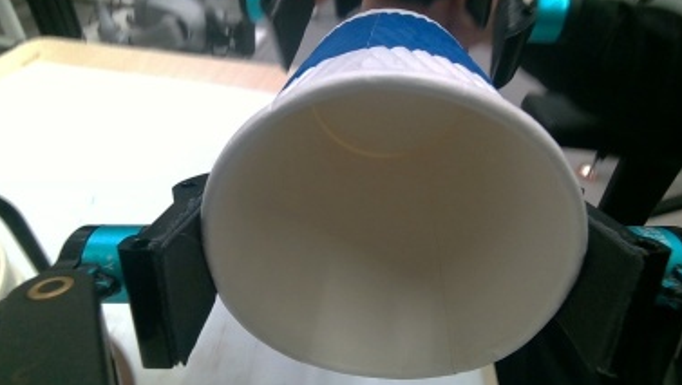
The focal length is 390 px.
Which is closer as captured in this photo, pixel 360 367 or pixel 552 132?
pixel 360 367

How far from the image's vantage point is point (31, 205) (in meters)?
0.307

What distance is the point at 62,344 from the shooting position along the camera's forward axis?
0.050m

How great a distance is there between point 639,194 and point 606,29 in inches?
8.43

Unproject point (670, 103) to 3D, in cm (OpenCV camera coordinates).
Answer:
(24.7, -6.7, 29.5)

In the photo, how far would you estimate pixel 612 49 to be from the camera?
27.6 cm

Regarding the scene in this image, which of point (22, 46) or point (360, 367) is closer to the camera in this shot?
point (360, 367)

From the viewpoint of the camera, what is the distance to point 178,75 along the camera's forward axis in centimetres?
50.1

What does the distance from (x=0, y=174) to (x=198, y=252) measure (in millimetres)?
364

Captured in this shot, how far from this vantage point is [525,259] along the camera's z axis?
0.262ft

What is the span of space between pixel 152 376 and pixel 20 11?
7.356ft

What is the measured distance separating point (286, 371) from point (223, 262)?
6.96 inches

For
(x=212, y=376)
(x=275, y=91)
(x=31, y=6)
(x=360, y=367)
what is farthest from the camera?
(x=31, y=6)

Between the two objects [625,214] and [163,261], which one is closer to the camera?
[163,261]

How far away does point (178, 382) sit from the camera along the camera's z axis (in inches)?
8.69

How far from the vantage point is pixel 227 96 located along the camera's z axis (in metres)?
0.463

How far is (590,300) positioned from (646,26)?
11.56 inches

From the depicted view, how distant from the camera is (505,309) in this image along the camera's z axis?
0.269 feet

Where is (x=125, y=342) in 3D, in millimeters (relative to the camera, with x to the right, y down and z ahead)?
(-130, 91, 234)

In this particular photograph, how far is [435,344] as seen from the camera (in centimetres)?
9.0

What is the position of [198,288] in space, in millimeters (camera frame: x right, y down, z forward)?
(-29, 20, 80)

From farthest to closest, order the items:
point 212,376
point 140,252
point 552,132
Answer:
point 552,132 → point 212,376 → point 140,252

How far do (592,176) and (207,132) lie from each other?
1.588 m
